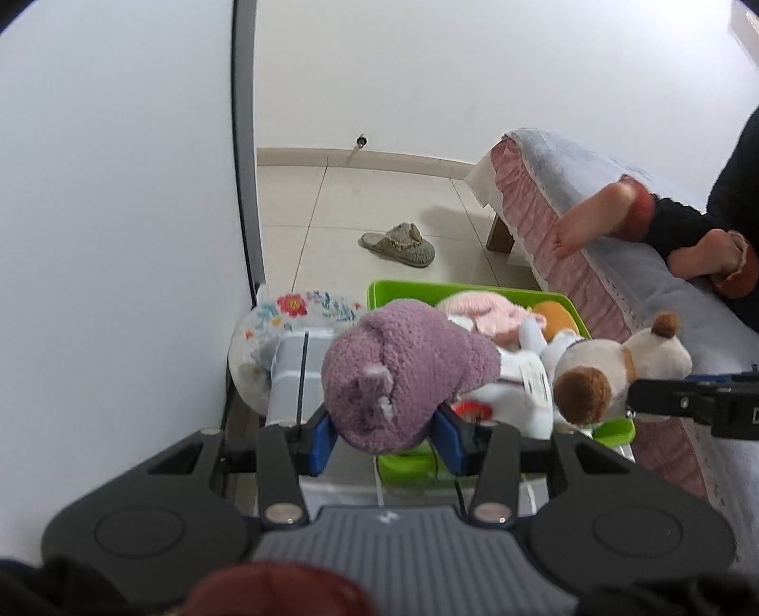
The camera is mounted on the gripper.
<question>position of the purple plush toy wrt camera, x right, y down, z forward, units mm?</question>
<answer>[5, 10, 121]</answer>
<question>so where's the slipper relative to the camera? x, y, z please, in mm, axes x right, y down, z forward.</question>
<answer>[29, -305, 1057]</answer>
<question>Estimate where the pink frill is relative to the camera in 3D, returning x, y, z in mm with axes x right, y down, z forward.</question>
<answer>[368, -354, 818]</answer>
